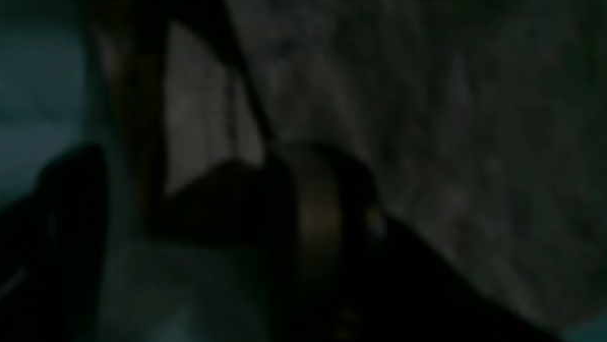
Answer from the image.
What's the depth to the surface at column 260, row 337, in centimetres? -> 13.5 centimetres.
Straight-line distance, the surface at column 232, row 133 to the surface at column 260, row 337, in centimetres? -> It's about 5.1 centimetres.
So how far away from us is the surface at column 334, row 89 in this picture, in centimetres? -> Its depth is about 12.6 centimetres.
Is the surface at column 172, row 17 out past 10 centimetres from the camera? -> Yes.
